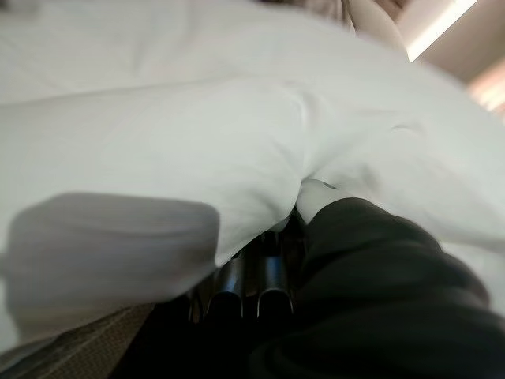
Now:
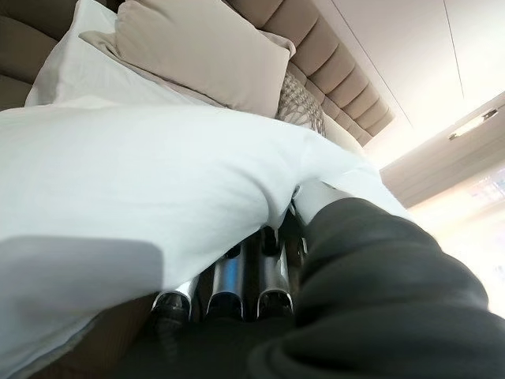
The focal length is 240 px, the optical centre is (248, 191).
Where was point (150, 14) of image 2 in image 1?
out of view
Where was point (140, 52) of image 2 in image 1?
out of view
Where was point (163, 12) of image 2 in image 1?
out of view
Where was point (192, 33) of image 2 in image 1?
out of view
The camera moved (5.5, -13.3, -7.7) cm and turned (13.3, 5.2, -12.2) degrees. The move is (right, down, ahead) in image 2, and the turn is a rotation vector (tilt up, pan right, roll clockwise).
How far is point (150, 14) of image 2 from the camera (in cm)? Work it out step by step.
In image 1: out of view, so can't triangulate
Depth ≈ 60.4 cm
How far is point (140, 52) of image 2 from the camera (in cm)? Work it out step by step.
In image 1: out of view, so can't triangulate
Depth ≈ 58.1 cm
